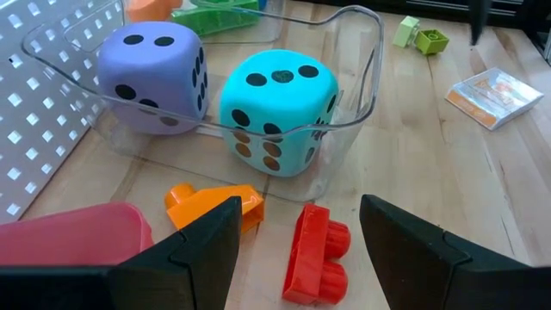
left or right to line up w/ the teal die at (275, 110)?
left
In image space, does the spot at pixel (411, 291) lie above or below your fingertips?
Below
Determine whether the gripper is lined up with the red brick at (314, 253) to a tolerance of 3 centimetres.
No
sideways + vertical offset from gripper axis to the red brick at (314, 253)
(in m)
right by 0.014; down by 0.069
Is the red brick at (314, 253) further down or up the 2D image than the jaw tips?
Down
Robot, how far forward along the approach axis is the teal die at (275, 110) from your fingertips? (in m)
0.103
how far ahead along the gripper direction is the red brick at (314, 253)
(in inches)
2.2
